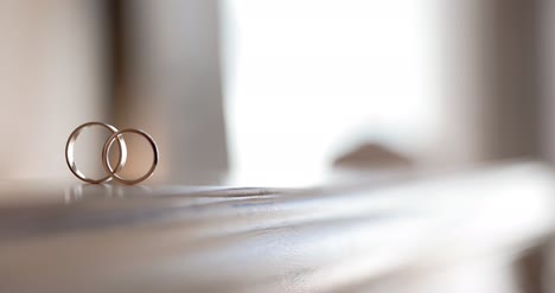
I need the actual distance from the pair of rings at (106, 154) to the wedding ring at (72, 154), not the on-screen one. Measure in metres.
That's roughly 0.026 m.
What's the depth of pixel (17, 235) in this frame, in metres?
The depth is 0.248 m.
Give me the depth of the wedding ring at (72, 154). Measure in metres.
0.421 m or so.
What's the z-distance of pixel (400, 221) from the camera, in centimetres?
Depth: 43.3 cm.
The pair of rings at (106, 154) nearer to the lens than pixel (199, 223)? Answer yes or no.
No
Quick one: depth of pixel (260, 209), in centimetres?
The camera is 32.3 cm from pixel (260, 209).
